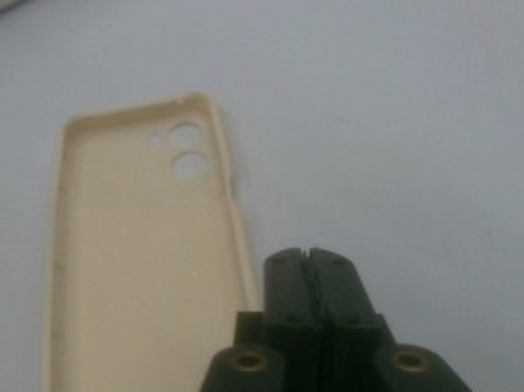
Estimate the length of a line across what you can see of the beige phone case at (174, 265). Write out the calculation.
Actual size ≈ 8.6 cm
Edges: (51, 265), (251, 265)
Size in pixels = 251 − 51 = 200 px
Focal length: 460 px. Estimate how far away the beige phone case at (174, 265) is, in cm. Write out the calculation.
Distance from the camera = focal length × actual size / size in pixels = 460 × 8.6 / 200 = 19.8 cm
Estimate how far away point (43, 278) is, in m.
0.20
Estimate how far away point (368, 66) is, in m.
0.26
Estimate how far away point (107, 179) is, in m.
0.22
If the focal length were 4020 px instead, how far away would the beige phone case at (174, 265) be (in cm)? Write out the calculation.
Distance from the camera = focal length × actual size / size in pixels = 4020 × 8.6 / 200 = 172.9 cm
